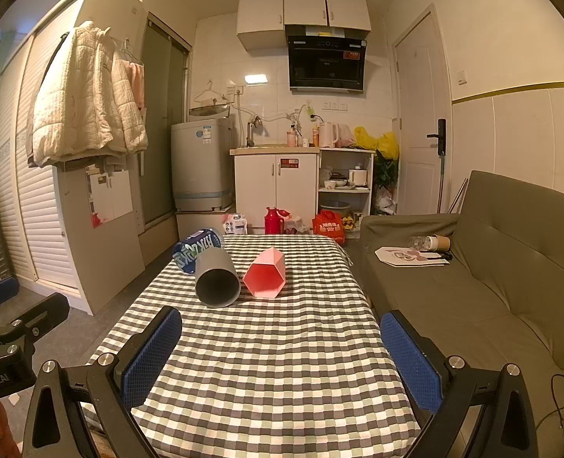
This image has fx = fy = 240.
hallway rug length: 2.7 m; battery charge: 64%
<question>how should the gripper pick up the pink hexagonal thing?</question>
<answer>grip it gently by its sides</answer>
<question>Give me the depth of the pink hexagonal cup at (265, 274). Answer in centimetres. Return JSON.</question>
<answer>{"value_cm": 38.3}</answer>
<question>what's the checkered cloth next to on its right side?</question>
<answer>it's next to the couch.</answer>
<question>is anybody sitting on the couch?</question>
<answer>no, nobody is sitting there.</answer>
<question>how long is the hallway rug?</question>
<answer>the hallway rug is 2.7 m long.</answer>
